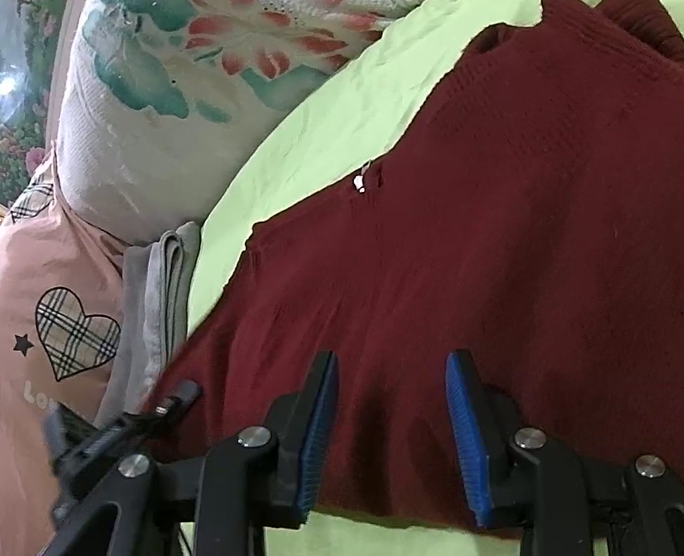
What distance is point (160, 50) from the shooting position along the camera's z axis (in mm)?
399

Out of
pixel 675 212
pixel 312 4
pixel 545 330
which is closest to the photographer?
pixel 675 212

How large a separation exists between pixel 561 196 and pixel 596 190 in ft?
0.045

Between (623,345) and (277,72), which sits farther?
(277,72)

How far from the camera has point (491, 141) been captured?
16.5cm

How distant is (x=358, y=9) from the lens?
35.3 cm

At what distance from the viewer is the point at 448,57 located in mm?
272

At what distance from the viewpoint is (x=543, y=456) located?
68mm

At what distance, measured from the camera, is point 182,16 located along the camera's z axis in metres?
0.362

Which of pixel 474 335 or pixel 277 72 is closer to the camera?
pixel 474 335

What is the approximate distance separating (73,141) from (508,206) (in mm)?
706

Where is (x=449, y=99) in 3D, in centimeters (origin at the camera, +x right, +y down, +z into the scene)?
(5.4, -9.3, 19.2)

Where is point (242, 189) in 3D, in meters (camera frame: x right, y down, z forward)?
(-0.136, -0.117, 0.531)

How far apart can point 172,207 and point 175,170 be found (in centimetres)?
9.3

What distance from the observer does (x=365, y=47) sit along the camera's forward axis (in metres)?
0.390

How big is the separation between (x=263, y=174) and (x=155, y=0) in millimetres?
258

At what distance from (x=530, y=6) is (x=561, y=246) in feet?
0.574

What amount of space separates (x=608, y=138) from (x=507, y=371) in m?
0.091

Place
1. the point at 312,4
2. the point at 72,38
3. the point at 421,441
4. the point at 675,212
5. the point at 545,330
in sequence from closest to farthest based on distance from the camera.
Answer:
the point at 675,212, the point at 545,330, the point at 421,441, the point at 312,4, the point at 72,38

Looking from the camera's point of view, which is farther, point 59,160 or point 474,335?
point 59,160

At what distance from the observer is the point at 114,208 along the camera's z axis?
2.197 ft

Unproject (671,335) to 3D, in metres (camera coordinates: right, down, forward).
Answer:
(0.090, 0.018, 0.084)

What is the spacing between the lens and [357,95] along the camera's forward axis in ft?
1.183
